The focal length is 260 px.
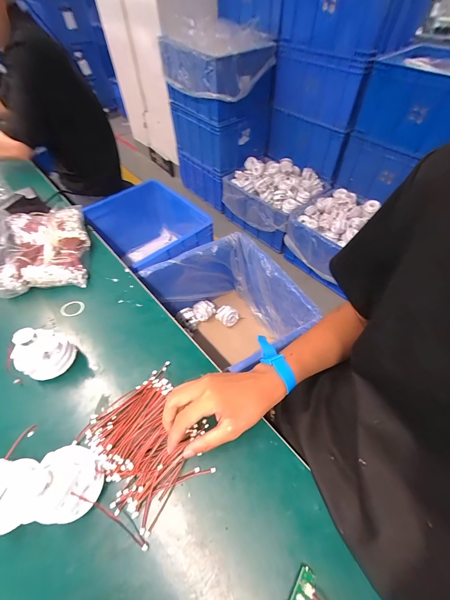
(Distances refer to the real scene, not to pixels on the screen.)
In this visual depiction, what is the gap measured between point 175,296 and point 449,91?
156.7 cm

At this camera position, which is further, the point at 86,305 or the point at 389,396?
the point at 86,305

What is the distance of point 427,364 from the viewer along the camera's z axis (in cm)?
25.9

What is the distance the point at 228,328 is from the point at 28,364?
66.2 centimetres

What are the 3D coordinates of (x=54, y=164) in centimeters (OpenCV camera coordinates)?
(-68.2, -54.2, 104.5)

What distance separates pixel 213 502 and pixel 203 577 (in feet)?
0.208

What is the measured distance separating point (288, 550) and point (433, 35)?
9.474ft

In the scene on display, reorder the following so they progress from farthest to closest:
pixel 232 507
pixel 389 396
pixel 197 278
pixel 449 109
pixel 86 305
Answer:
pixel 449 109 > pixel 197 278 > pixel 86 305 > pixel 232 507 > pixel 389 396

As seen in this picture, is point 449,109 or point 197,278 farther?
point 449,109

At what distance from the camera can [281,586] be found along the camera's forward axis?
10.56 inches

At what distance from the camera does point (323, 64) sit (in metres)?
1.175

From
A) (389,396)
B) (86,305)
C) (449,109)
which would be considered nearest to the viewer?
(389,396)

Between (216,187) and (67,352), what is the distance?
1567 mm

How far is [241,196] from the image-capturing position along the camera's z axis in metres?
1.578

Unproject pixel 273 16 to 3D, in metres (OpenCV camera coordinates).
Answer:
(0.220, -1.279, 1.176)

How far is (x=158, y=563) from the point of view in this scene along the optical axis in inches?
11.04

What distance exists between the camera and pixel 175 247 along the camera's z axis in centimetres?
87.6

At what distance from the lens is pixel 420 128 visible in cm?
129.4

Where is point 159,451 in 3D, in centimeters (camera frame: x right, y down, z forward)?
(-8.5, 19.7, 33.8)

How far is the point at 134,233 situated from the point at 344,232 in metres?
0.980

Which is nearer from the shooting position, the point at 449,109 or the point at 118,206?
the point at 118,206

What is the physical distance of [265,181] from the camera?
149.6 cm

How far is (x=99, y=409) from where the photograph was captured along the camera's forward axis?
1.222 feet
